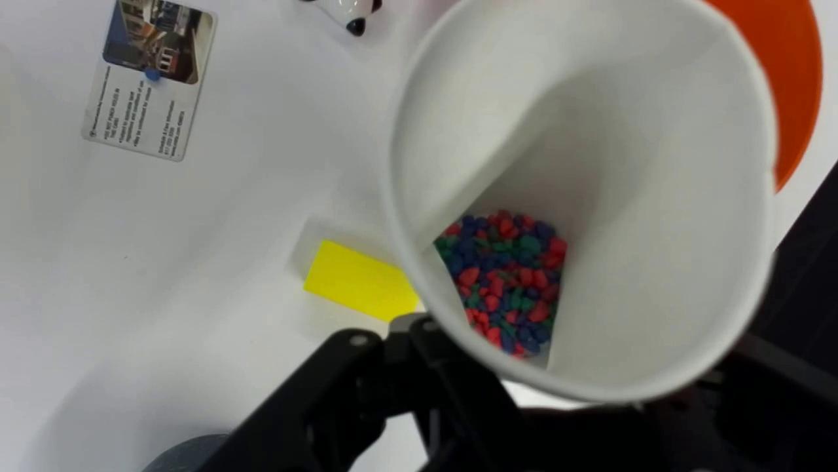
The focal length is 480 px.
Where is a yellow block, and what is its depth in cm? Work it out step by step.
Pixel: (350, 279)
Opposite edges: (313, 263), (416, 305)
Size in pixels = √((416 − 313)² + (305 − 263)²) = 111 px
True size ≈ 5.8 cm
Depth = focal length × true size ÷ size in pixels = 480 × 5.8 ÷ 111 = 25.1 cm
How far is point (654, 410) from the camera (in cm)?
8.6
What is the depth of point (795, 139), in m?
0.244
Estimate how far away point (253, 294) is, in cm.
27.0
